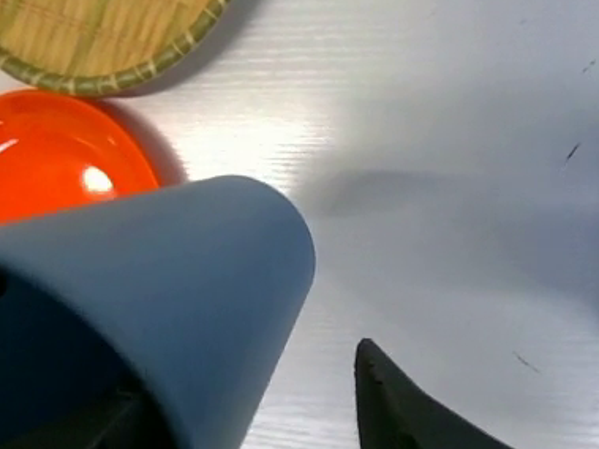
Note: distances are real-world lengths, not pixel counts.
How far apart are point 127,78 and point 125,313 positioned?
209 millimetres

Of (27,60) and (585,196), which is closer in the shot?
(585,196)

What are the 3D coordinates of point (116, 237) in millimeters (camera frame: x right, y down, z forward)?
(-40, 3, 137)

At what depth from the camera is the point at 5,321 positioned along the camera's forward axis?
15.9 centimetres

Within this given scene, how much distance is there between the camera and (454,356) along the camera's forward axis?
0.952 ft

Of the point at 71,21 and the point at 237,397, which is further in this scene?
the point at 71,21

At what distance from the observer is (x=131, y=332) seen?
0.351ft

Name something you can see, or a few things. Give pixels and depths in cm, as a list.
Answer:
- blue cup (143, 277): 12.5 cm

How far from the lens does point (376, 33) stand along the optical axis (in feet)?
0.94

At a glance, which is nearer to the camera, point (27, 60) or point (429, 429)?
point (429, 429)

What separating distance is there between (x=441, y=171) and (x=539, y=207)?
4.6cm

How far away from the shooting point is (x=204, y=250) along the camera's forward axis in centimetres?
15.9

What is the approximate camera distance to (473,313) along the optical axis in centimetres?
28.7

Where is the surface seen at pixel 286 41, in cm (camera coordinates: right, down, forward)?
(-0.6, -8.5, 29.7)

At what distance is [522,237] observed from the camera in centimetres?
27.9

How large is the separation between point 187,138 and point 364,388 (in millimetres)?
207

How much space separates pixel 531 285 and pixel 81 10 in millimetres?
251

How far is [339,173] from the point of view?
0.971 ft
